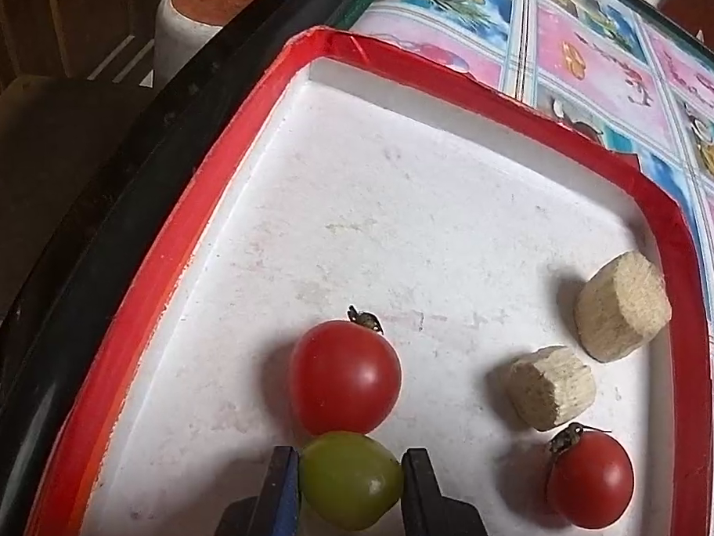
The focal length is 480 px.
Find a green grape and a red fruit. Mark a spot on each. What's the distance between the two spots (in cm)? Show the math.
Green grape: at (348, 476), depth ~ 11.1 cm
Red fruit: at (344, 370), depth ~ 12.3 cm
Gap in the image plane ~ 2.5 cm
Depth gap = 12.3 - 11.1 = 1.2 cm
Distance = sqrt(gap in the image plane**2 + depth gap**2) = sqrt(2.5**2 + 1.2**2) = 2.8 cm
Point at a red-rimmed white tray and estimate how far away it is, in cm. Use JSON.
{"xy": [370, 179], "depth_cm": 18.2}
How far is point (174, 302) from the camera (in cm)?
14.0
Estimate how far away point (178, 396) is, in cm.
13.5
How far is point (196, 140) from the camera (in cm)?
18.0
